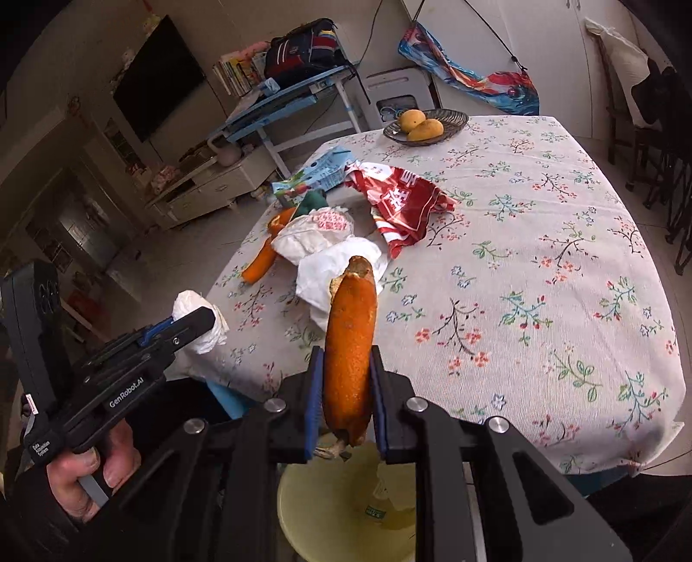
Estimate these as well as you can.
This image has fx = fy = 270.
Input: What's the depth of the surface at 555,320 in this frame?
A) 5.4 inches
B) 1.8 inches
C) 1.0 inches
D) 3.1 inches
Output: A) 5.4 inches
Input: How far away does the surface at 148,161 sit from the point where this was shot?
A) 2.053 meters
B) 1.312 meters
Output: A) 2.053 meters
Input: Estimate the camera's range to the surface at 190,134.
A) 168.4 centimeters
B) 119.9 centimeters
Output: A) 168.4 centimeters
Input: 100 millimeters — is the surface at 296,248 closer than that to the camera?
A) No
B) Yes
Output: A) No
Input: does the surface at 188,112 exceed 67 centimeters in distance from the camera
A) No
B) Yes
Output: B) Yes
